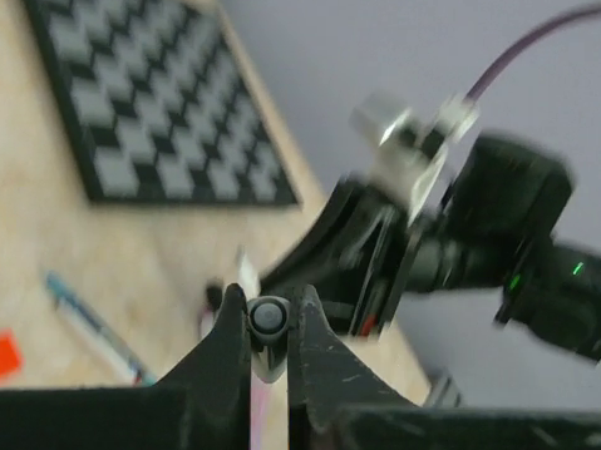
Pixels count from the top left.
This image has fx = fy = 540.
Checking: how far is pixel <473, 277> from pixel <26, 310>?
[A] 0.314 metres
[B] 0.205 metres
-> A
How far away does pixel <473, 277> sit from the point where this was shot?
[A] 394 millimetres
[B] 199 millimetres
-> A
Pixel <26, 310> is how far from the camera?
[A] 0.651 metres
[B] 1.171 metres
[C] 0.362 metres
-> C
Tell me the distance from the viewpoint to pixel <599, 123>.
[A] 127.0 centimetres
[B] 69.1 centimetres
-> B
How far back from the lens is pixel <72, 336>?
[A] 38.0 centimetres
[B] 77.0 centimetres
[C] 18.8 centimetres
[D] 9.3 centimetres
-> A
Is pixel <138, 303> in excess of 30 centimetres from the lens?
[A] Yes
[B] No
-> A
